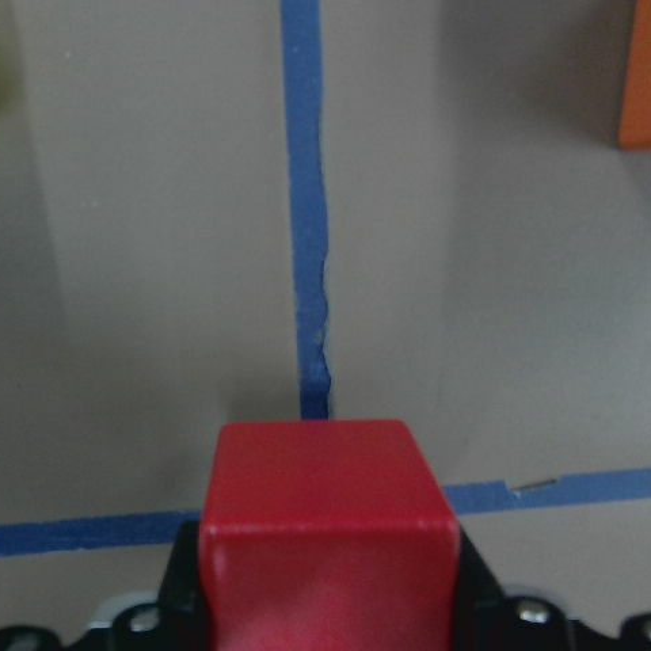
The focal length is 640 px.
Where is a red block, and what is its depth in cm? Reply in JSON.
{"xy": [328, 552], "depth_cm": 12.0}
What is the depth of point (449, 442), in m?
0.182
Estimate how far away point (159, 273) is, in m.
0.164
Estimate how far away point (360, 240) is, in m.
0.164
